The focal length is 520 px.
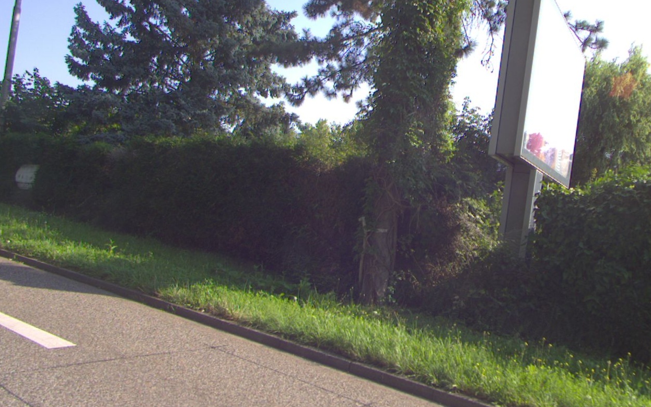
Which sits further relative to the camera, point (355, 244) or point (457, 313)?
point (355, 244)

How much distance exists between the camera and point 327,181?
34.1 feet

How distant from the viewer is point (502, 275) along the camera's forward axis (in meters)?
7.67

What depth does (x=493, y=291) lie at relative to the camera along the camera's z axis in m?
7.68

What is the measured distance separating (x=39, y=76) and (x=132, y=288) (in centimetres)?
1740

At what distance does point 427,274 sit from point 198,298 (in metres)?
3.68

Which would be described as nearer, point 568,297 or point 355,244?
point 568,297

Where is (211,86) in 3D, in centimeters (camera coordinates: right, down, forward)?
(-380, -384, 1858)

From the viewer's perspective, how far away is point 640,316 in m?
6.16

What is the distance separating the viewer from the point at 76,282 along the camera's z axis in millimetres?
8580

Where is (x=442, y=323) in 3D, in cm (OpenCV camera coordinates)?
(174, 171, 743)

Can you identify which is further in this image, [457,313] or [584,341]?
[457,313]

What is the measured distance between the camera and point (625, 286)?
6.40m

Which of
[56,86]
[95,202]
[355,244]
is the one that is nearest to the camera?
[355,244]

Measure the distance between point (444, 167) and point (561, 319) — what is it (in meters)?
3.16

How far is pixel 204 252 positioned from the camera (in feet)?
42.4

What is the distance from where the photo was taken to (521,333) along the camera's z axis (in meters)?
7.11

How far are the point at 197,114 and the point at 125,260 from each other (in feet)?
28.7

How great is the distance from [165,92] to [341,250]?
1101 centimetres

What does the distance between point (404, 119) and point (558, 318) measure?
379 centimetres

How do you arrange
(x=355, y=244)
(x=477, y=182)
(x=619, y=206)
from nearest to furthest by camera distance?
(x=619, y=206)
(x=477, y=182)
(x=355, y=244)

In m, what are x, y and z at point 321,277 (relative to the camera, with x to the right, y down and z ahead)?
(-0.05, 1.27, 9.23)

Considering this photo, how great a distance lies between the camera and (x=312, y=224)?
10.6 metres
